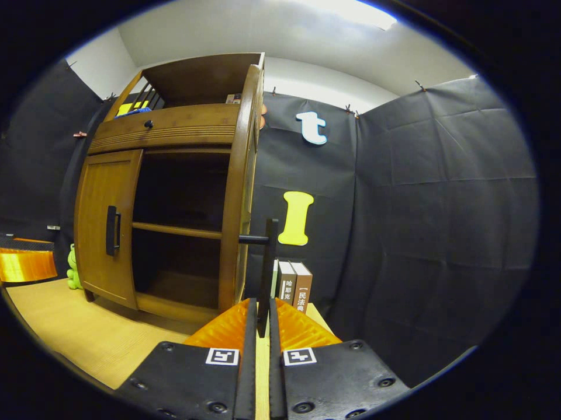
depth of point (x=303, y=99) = 108.2 cm
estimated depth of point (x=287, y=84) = 137.4 cm
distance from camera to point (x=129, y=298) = 34.4 cm
